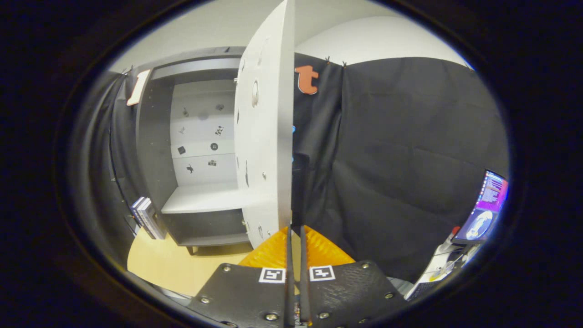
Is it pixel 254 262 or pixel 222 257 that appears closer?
pixel 254 262

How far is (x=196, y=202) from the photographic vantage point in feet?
1.507

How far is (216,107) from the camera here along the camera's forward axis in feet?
1.882

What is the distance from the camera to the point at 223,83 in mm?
540

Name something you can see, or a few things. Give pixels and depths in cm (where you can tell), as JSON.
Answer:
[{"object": "white cabinet door", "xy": [264, 137]}, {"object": "lit screen", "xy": [484, 207]}, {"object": "white shelf", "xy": [205, 199], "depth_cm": 48.5}, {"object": "dark grey cabinet", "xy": [155, 151]}, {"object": "pale wooden table", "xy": [182, 266]}]

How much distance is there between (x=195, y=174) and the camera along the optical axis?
0.605 metres

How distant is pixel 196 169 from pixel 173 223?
31.5cm

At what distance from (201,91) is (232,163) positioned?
0.446m

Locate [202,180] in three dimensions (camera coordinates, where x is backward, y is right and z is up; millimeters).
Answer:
(-624, -449, -59)

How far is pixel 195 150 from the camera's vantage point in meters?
0.580

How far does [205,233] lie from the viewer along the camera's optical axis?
52.5 centimetres

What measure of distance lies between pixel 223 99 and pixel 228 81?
113 mm

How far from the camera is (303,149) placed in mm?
882

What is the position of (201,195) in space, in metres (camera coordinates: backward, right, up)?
(-0.513, -0.377, -0.119)

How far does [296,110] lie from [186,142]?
60.6 centimetres

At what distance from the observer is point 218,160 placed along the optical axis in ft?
2.102

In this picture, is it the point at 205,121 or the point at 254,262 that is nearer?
the point at 254,262
